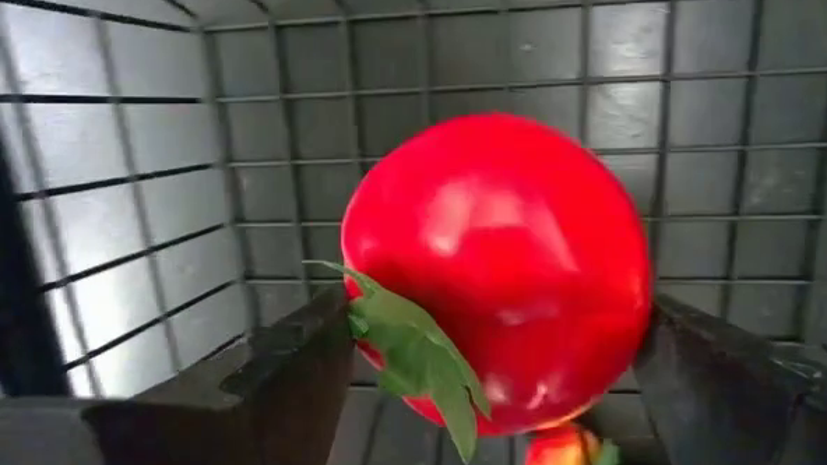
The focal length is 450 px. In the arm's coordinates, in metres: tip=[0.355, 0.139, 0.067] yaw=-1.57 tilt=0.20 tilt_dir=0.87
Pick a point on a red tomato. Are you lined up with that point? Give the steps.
Red tomato: pixel (496, 270)
Going straight down, the gripper lands at: (492, 303)
Error right in the picture ≈ 0.003 m
Error up in the picture ≈ 0.018 m
Picture right, in the arm's axes = (cos(yaw), sin(yaw)) = (cos(-1.57), sin(-1.57)) = (0.001, -1.000)
Picture up, in the arm's axes = (-sin(yaw), cos(yaw)) = (1.000, 0.001)
Move = error right * picture right + error up * picture up = 0.003 * (0.001, -1.000) + 0.018 * (1.000, 0.001) = (0.018, -0.003) m
Target = tip + move = (0.355, 0.139) + (0.018, -0.003) = (0.373, 0.136) m
Length of the move = sqrt(0.018^2 + (-0.003)^2) = 0.018 m
Lined up (within 0.02 m)? 0.018 < 0.02, so yes
